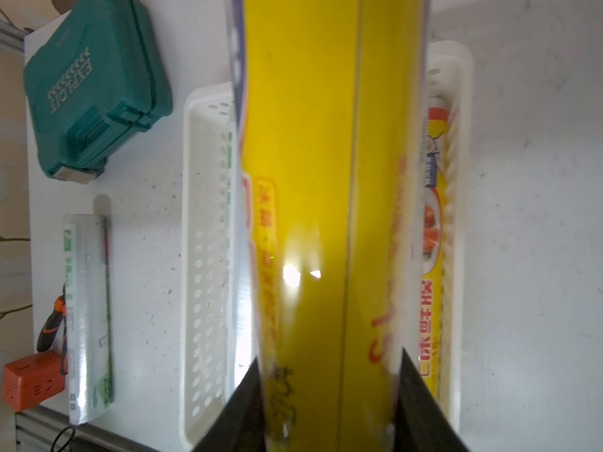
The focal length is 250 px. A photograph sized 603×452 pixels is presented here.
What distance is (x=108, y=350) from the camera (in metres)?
0.45

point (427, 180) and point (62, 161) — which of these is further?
point (62, 161)

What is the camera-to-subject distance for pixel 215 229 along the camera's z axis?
296mm

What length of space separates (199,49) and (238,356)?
0.38 m

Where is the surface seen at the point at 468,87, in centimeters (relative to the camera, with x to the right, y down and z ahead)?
(10.9, -8.4, 15.4)

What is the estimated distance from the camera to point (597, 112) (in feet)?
0.60

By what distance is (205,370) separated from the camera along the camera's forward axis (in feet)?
0.96

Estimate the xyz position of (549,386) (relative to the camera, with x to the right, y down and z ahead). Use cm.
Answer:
(21.3, 12.8, 20.1)

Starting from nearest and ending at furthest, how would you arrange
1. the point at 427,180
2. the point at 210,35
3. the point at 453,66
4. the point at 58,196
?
the point at 453,66 < the point at 427,180 < the point at 210,35 < the point at 58,196

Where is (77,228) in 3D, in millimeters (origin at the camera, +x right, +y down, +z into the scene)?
(-339, 3, 416)

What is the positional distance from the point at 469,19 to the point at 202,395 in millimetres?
446

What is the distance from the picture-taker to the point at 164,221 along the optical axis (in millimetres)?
393

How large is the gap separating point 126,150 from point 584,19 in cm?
56.3

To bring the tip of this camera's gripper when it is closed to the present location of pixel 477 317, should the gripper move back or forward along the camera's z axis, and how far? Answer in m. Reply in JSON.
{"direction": "forward", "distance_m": 0.127}

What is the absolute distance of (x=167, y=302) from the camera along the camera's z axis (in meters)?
0.39

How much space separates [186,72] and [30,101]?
0.873 feet

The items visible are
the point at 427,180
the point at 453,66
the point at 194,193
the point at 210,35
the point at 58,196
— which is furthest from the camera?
the point at 58,196

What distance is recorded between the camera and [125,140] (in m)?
0.40

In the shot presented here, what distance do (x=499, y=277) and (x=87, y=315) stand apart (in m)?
0.55

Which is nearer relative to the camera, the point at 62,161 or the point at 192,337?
the point at 192,337

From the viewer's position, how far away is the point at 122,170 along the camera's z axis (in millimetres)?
430

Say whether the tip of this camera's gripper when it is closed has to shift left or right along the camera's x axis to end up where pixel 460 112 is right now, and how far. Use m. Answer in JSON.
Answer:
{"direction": "right", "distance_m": 0.097}

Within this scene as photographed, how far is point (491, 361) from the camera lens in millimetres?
219

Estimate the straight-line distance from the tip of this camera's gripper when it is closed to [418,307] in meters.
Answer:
0.12

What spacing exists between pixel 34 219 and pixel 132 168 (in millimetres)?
285

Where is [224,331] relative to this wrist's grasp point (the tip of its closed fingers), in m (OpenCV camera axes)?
(-0.099, 0.068, 0.219)

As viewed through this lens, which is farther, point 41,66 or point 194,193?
point 41,66
